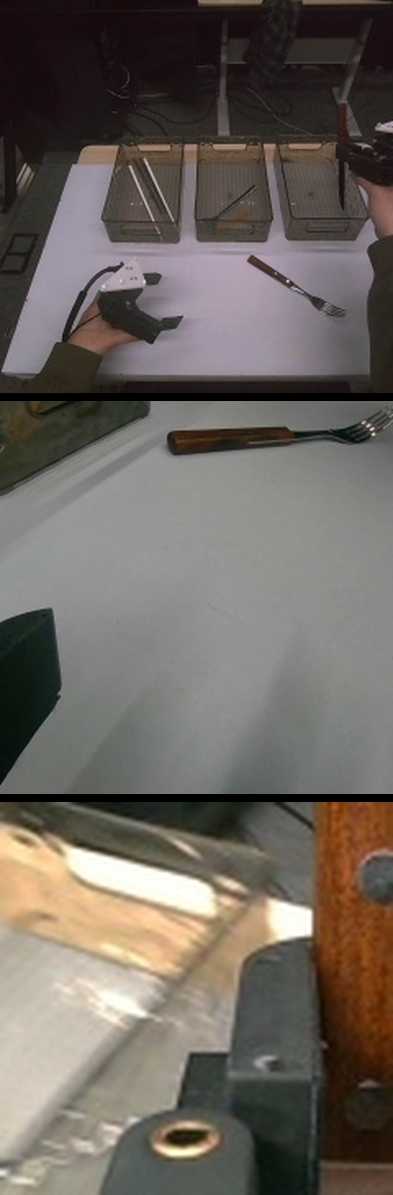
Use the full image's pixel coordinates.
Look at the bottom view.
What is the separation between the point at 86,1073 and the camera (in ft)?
1.22

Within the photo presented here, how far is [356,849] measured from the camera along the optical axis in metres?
0.08

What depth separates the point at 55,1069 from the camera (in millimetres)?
374

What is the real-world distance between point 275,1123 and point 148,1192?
14 millimetres

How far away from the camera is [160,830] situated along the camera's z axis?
373mm

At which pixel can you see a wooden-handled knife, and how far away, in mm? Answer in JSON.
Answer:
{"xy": [390, 811], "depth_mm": 79}

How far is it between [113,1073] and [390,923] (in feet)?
0.66

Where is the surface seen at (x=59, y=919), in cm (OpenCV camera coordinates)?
(-6.9, -4.2, 44.2)

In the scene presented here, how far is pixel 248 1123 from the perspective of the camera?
0.07m

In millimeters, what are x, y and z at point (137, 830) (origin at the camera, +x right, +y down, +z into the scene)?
(-26, -76, 379)

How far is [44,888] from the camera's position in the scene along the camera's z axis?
43.6 cm

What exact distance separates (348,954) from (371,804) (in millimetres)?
16

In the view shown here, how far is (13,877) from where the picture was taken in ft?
1.44

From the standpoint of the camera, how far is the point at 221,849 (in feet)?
1.18
